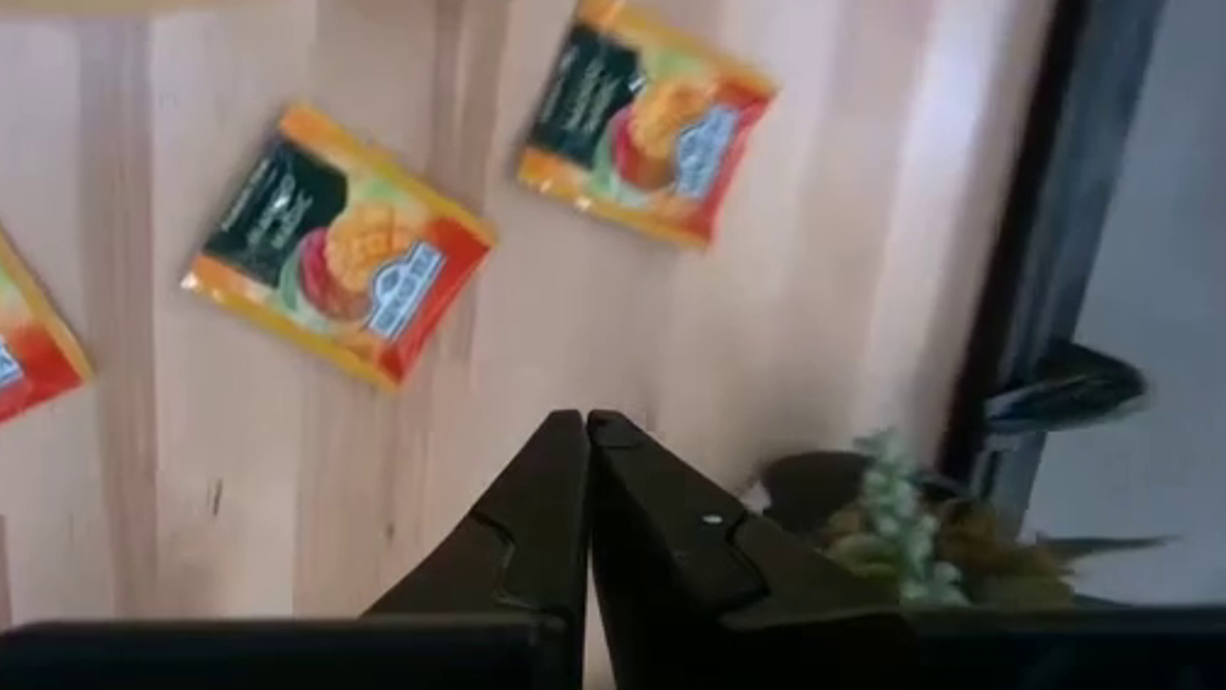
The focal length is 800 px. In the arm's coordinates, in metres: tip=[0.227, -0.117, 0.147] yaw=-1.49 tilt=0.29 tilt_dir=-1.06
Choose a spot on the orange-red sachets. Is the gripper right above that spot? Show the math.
Orange-red sachets: pixel (340, 245)
Going straight down, the gripper lands at: (430, 260)
Offset right in the image ≈ -0.029 m
Offset up in the image ≈ 0.006 m
Image right, in the arm's axes = (cos(yaw), sin(yaw)) = (cos(-1.49), sin(-1.49)) = (0.081, -0.997)
Image up, in the arm's axes = (-sin(yaw), cos(yaw)) = (0.997, 0.081)
Move = offset right × image right + offset up × image up = -0.029 × (0.081, -0.997) + 0.006 × (0.997, 0.081) = (0.004, 0.029) m
Goal = tip + move = (0.227, -0.117) + (0.004, 0.029) = (0.231, -0.088) m
Length of the move = √(0.004² + 0.029²) = 0.029 m
Lined up (within 0.02 m)? 0.029 ≥ 0.02, so no
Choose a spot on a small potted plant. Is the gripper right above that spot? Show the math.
Small potted plant: pixel (920, 532)
Going straight down, the gripper lands at: (430, 260)
Offset right in the image ≈ 0.151 m
Offset up in the image ≈ -0.088 m
Image right, in the arm's axes = (cos(yaw), sin(yaw)) = (cos(-1.49), sin(-1.49)) = (0.081, -0.997)
Image up, in the arm's axes = (-sin(yaw), cos(yaw)) = (0.997, 0.081)
Move = offset right × image right + offset up × image up = 0.151 × (0.081, -0.997) + (-0.088) × (0.997, 0.081) = (-0.076, -0.158) m
Goal = tip + move = (0.227, -0.117) + (-0.076, -0.158) = (0.151, -0.275) m
Length of the move = √((-0.076)² + (-0.158)²) = 0.175 m
Lined up (within 0.02 m)? 0.175 ≥ 0.02, so no
